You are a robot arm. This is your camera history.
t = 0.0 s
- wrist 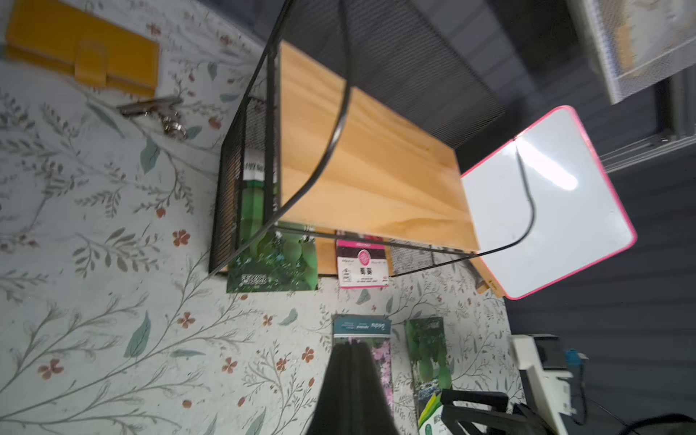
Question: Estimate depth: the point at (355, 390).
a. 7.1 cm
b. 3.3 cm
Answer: a.

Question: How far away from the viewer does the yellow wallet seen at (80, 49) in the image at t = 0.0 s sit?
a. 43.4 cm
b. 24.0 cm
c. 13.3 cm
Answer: b.

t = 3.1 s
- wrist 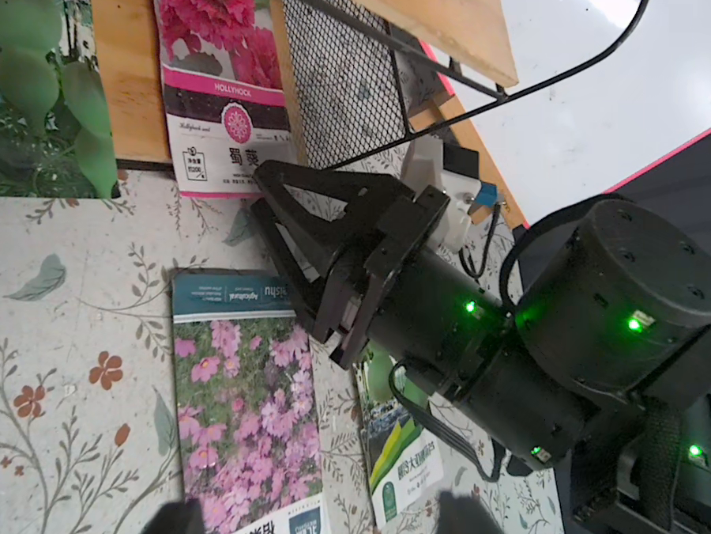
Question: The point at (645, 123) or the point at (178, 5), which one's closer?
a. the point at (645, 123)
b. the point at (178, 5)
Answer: b.

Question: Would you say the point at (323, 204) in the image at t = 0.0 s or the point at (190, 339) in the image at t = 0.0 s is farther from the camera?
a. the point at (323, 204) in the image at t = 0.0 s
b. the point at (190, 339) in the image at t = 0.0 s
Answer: b.

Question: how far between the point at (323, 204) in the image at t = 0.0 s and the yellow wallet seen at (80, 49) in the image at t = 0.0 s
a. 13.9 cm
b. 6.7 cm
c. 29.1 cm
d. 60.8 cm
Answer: c.

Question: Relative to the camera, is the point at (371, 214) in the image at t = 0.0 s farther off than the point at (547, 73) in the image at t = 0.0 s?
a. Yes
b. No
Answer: b.

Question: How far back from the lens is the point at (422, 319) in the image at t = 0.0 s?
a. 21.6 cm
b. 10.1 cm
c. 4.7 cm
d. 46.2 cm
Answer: d.

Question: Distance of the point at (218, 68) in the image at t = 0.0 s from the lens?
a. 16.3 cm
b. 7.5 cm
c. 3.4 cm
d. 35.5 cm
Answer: d.

